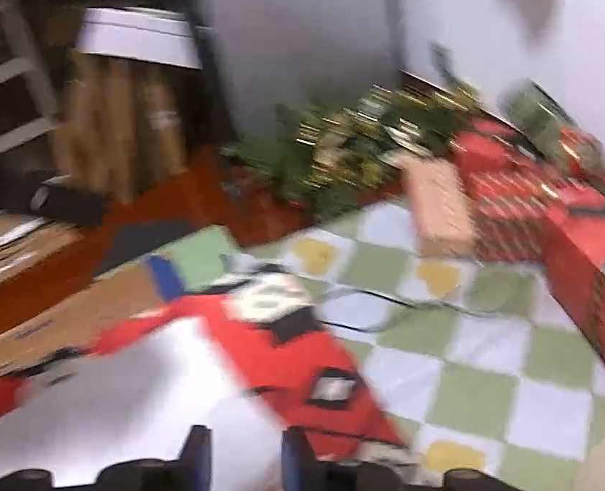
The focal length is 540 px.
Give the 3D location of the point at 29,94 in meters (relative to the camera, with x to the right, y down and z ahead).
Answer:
(-0.829, -0.495, 1.477)

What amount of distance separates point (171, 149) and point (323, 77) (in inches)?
18.61

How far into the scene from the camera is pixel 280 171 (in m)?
1.31

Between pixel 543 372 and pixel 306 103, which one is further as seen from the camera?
pixel 306 103

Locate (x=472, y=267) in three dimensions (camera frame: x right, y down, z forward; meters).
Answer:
(0.318, 0.036, 0.969)

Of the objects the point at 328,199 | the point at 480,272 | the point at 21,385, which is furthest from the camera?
the point at 328,199

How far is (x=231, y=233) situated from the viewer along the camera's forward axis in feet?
3.81

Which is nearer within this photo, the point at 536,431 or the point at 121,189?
the point at 536,431

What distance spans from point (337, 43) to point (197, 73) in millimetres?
393

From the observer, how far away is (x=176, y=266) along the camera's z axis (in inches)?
43.00

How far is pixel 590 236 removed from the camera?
2.349ft

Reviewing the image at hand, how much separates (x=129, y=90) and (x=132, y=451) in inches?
49.80

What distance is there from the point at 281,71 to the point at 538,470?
113.9 cm

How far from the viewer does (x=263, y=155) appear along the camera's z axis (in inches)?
53.95

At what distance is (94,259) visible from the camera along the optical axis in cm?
120.7

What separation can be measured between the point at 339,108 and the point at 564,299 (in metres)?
0.72

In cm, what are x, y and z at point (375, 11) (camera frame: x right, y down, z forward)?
(21.6, -66.3, 141.4)

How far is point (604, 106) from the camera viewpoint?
97.7 centimetres

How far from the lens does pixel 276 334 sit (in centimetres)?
25.6

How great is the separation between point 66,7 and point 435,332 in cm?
125.9

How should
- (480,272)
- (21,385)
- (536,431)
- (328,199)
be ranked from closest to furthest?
1. (21,385)
2. (536,431)
3. (480,272)
4. (328,199)

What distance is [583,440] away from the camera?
66.5 centimetres

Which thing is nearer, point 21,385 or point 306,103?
point 21,385
